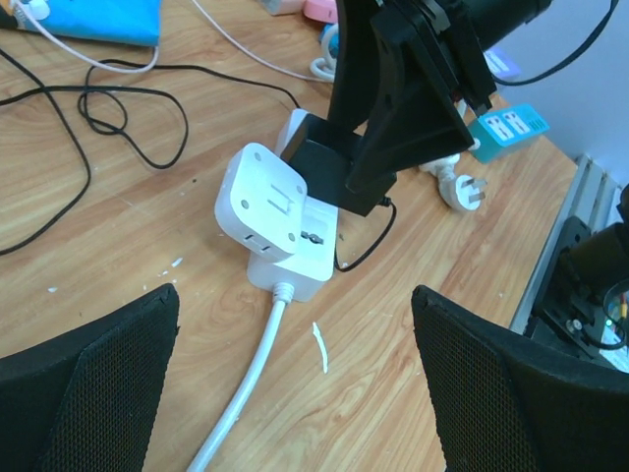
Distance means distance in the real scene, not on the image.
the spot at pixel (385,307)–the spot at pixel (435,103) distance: 15.5 centimeters
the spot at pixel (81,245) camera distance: 23.8 centimeters
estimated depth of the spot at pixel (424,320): 13.7 centimeters
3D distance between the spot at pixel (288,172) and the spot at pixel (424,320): 15.9 centimeters
